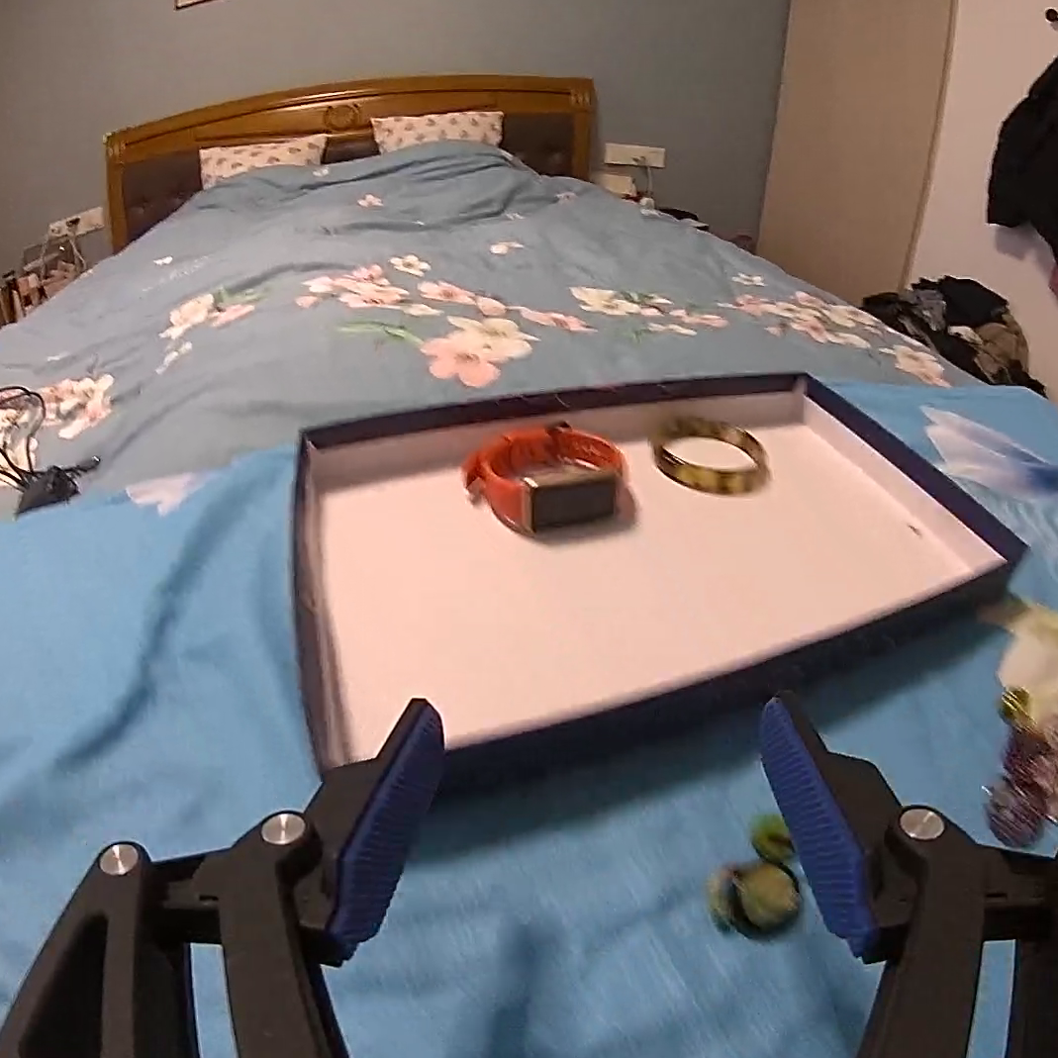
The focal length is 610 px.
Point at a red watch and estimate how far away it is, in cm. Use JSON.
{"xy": [557, 485], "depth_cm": 25.0}
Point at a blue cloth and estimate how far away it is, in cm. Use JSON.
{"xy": [552, 1020], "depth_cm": 11.5}
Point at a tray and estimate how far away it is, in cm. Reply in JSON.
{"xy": [591, 641], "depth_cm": 21.6}
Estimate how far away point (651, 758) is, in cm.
18.1
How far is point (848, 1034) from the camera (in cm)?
11.2
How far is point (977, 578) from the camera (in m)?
0.217
